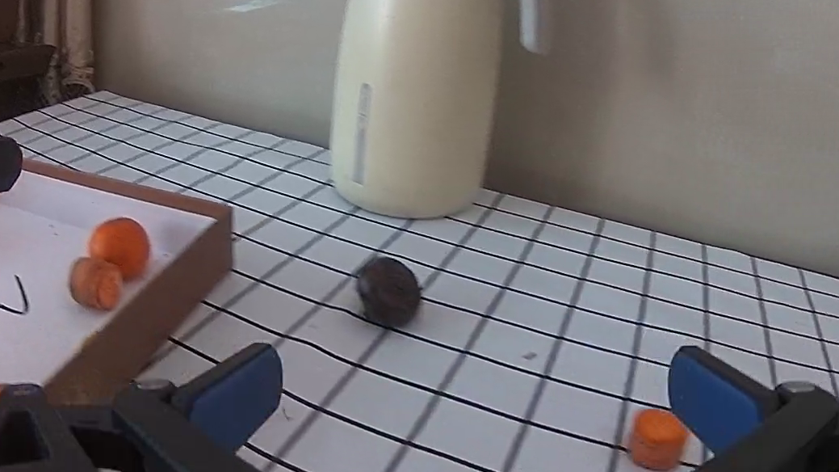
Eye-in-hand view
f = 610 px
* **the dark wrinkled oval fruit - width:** 0.035 meters
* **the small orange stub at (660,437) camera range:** 0.259 meters
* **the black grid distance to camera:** 0.380 meters
